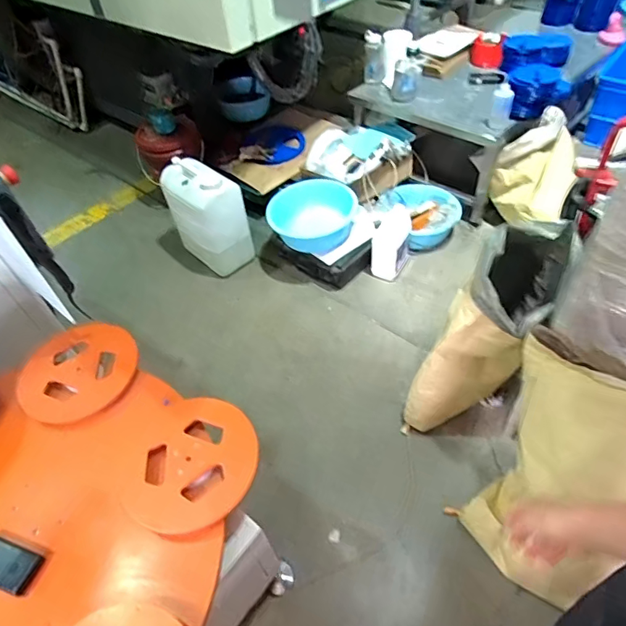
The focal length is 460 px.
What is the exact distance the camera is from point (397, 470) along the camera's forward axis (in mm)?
1370

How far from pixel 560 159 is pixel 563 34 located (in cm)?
58.6

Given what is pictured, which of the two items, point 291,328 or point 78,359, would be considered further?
point 291,328

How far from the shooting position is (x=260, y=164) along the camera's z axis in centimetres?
207.8

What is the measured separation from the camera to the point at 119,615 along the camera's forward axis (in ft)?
2.457

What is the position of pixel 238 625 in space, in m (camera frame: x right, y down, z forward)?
(-0.176, 0.742, 1.101)

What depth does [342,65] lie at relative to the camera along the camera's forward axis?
2597mm

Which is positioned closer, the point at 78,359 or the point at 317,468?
the point at 78,359

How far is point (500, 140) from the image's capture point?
1.627m

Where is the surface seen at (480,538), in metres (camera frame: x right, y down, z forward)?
(0.430, 0.578, 1.190)

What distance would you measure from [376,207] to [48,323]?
1235mm

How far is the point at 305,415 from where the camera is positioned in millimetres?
1508

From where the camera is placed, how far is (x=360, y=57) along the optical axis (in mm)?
2512

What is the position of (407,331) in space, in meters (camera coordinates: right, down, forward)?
(0.339, 0.065, 1.662)

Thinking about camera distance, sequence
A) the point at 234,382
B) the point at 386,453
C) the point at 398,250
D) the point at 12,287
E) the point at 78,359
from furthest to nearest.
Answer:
the point at 398,250
the point at 234,382
the point at 386,453
the point at 12,287
the point at 78,359

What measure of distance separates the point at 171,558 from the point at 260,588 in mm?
443

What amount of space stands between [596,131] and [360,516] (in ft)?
6.384

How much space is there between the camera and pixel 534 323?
3.398 feet

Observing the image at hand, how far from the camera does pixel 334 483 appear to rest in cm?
134.9

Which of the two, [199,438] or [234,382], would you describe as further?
[234,382]

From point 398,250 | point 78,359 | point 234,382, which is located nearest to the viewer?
point 78,359

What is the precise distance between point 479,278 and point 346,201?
0.867 metres

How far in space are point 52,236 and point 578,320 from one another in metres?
2.100
